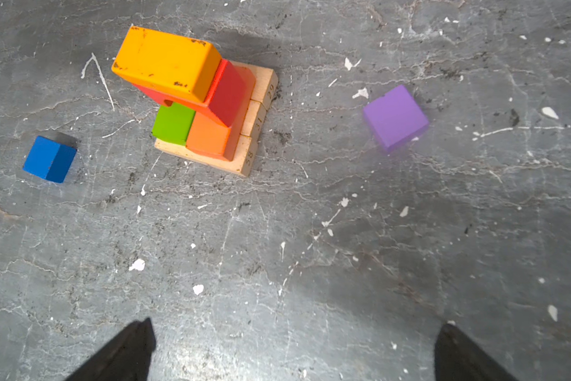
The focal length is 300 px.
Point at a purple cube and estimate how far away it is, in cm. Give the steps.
Position in the image: (393, 114)
Edges: (382, 96), (408, 140)
Apparent size = sqrt((408 - 382)**2 + (140 - 96)**2) = 51 px
True size ~ 3.1 cm
Depth = focal length * true size / apparent size = 300 * 3.1 / 51 = 18.2 cm
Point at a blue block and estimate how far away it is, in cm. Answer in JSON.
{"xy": [51, 156], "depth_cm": 24.7}
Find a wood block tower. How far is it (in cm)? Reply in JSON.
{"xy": [213, 94], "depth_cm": 17.1}
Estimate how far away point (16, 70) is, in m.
0.309
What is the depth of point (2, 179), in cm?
27.5
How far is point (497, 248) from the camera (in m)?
0.170
